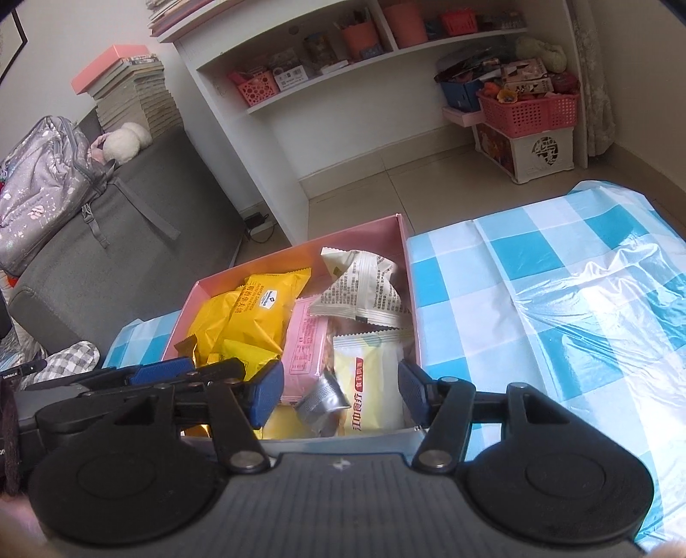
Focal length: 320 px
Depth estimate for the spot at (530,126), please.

68.7 centimeters

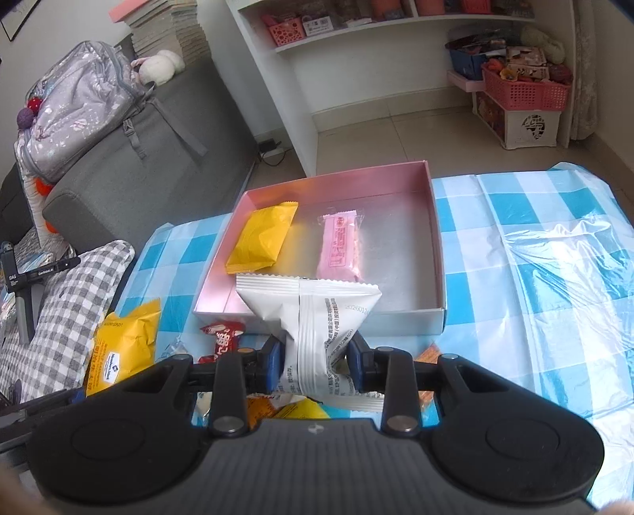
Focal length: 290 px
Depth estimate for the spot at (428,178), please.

29.6 centimeters

